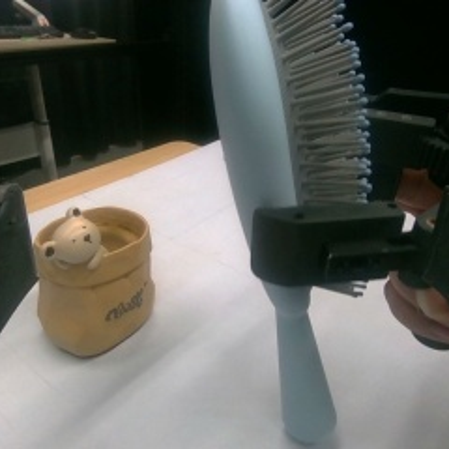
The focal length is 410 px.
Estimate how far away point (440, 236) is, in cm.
10.4
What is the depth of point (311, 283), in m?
0.114
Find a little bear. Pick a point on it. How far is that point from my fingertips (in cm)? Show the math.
Where the fingertips would meet: pixel (228, 207), depth ≈ 10.8 cm
Little bear: pixel (72, 240), depth ≈ 22.9 cm
Ahead = object depth − fingertip depth = 22.9 − 10.8 = 12.1 cm
Right of the fingertips ≈ -8.3 cm
Down from the fingertips ≈ 1.3 cm
Distance = √(ahead² + right² + down²) = √(12.1² + (-8.3)² + 1.3²) = 14.7 cm
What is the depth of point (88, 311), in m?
0.258
